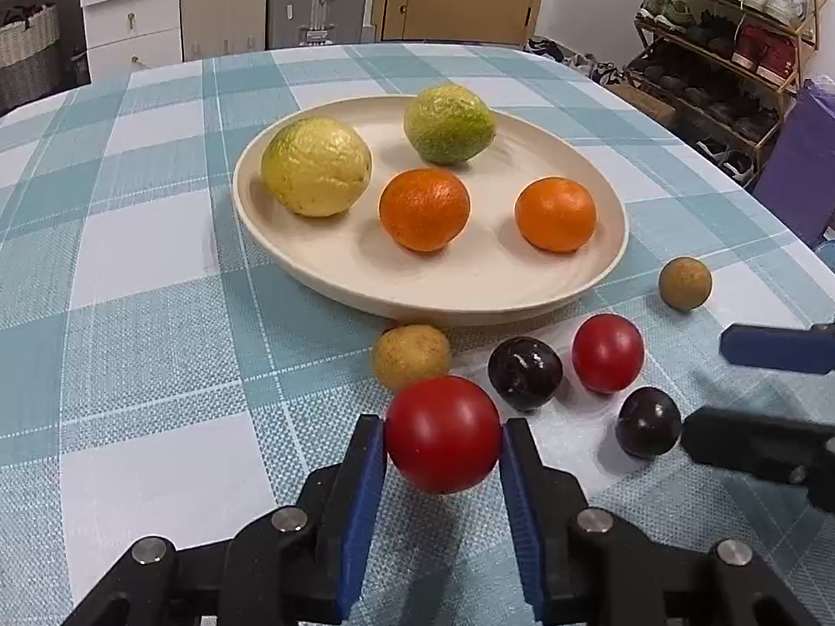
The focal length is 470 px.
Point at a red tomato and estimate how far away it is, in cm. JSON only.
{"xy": [444, 434], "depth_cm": 10.8}
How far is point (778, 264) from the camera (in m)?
0.278
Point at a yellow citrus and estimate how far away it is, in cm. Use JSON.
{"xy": [315, 167], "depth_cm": 19.6}
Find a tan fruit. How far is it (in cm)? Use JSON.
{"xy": [411, 355], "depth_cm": 14.9}
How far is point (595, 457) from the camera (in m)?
0.155
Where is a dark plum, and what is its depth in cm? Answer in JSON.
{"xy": [525, 374], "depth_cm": 15.4}
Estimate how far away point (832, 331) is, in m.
0.146
